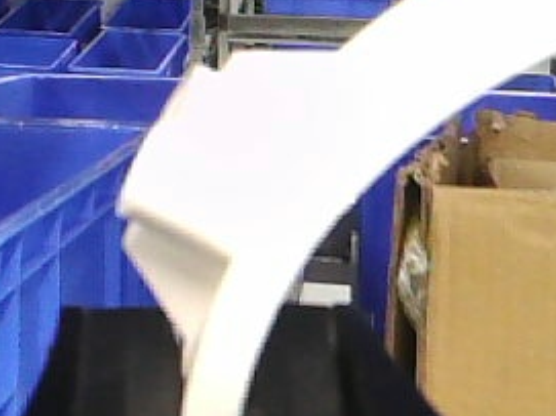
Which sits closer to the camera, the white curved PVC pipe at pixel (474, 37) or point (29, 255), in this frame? In the depth comparison of the white curved PVC pipe at pixel (474, 37) and point (29, 255), the closer one is the white curved PVC pipe at pixel (474, 37).
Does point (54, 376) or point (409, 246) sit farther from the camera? For point (54, 376) versus point (409, 246), the deeper object is point (409, 246).
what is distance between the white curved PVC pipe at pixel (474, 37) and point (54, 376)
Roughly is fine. The distance from the white curved PVC pipe at pixel (474, 37) to point (54, 376) is 0.06 metres.
